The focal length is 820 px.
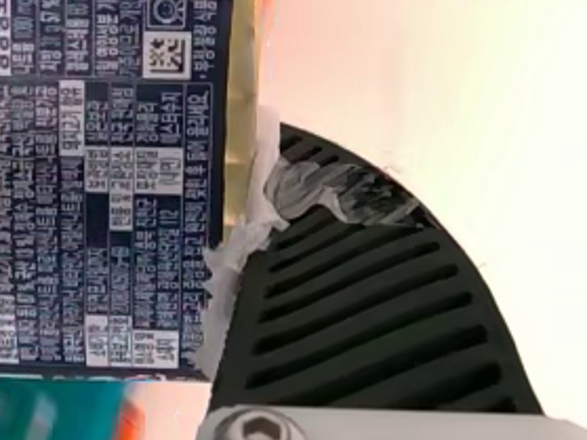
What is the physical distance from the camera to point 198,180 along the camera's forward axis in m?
0.113

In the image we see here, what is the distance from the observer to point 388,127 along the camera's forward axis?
42.1 cm

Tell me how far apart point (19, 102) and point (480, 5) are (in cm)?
38.5

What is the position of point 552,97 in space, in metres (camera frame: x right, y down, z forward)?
(0.140, -0.068, 0.479)

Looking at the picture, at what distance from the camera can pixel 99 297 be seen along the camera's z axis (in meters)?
0.115

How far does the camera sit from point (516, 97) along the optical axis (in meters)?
0.466

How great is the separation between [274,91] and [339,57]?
4.1cm

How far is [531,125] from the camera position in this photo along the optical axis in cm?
47.1

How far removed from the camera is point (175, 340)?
0.390ft

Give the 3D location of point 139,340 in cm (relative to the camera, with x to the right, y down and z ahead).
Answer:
(-2.2, 1.7, 11.8)

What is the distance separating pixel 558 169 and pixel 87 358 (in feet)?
1.330

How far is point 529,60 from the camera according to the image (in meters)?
0.470

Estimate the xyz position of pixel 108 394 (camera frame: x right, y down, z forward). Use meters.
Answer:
(-0.063, 0.059, 0.278)

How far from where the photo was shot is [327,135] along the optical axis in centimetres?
40.3

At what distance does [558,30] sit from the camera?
0.481m
